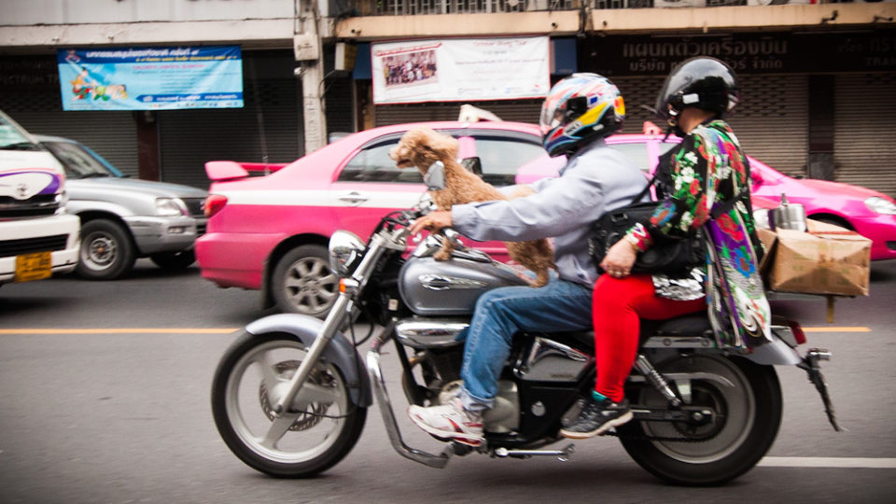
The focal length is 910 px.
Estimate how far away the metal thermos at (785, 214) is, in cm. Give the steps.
Edges: (768, 212), (805, 213)
Real size across the line of sight ≈ 15.6 cm
Size in the image = √((805 − 768)² + (213 − 212)²) = 37 px
Distance = focal length × real size ÷ size in the image = 910 × 15.6 ÷ 37 = 383.7 cm
